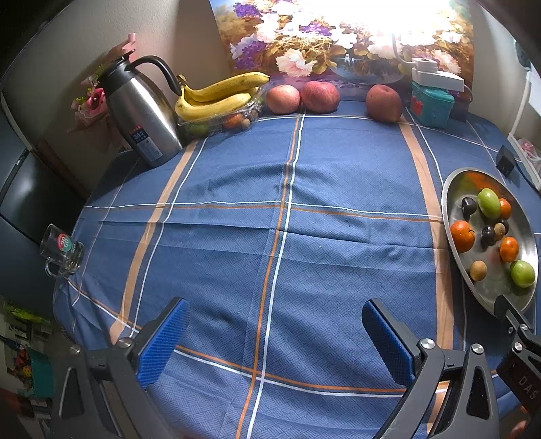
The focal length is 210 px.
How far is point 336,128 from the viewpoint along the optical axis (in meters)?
0.330

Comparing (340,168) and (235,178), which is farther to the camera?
(235,178)

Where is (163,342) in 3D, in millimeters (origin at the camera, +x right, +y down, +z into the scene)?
(-50, 48, 76)

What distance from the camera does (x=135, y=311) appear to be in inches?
9.81

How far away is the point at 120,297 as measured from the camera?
266 mm

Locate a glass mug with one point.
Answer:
(63, 250)

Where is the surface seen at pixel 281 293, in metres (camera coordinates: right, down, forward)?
(0.008, 0.062, 0.225)

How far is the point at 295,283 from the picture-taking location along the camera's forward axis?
227 millimetres

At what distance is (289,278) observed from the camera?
0.230m

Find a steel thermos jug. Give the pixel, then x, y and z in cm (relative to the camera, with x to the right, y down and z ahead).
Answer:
(142,115), at (-26.8, -25.0, 30.6)

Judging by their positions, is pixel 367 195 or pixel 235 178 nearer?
pixel 367 195

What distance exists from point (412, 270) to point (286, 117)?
0.362 m

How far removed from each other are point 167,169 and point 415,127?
0.523 meters

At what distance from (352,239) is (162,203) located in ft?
1.054

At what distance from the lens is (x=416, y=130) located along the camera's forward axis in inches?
11.56

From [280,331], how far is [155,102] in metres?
0.474

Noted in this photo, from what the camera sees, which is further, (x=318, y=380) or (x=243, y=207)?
(x=243, y=207)

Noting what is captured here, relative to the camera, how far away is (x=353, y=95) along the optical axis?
1.199 feet

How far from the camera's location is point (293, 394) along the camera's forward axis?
16.7 cm
